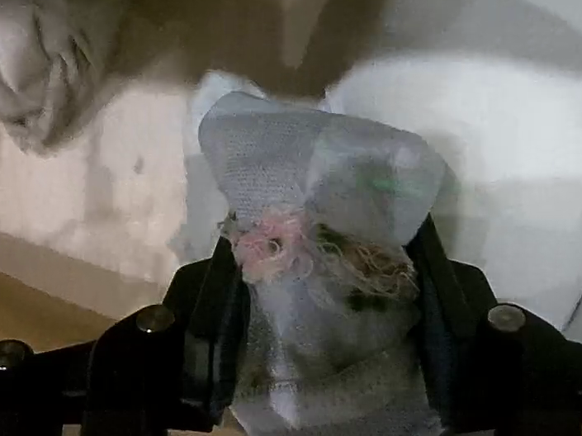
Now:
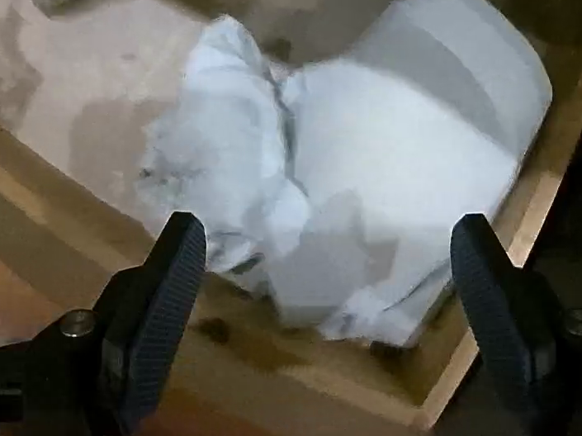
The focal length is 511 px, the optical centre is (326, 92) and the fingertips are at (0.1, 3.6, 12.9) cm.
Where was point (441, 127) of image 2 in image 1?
[521, 93]
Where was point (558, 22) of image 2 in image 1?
out of view
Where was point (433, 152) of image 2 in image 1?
[526, 128]
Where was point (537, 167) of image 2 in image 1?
out of view
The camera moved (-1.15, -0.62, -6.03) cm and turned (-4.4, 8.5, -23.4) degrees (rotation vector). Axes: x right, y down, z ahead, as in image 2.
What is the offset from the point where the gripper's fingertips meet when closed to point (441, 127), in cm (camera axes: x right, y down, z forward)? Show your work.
In image 1: (521, 93)
Lens distortion: too large to triangulate
Depth ≈ 20.4 cm
Right of the camera = (x - centre x) × depth / focal length = (441 - 326) × 20.4 / 511 = 4.6 cm
Down from the camera = (y - centre y) × depth / focal length = (127 - 92) × 20.4 / 511 = 1.4 cm
From the fingertips = (right, down, depth) - fingertips = (4.6, 1.4, 20.4) - (0.1, 3.6, 12.9) = (4.5, -2.2, 7.5) cm
Between the fingers? no
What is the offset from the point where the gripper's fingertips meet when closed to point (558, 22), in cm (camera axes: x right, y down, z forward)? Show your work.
In image 1: out of view, so can't triangulate
Depth ≈ 27.4 cm
Right of the camera ≈ 13.5 cm
Down from the camera ≈ -4.1 cm
From the fingertips = (right, down, depth) - fingertips = (13.5, -4.1, 27.4) - (0.1, 3.6, 12.9) = (13.4, -7.7, 14.5) cm
Between the fingers? no
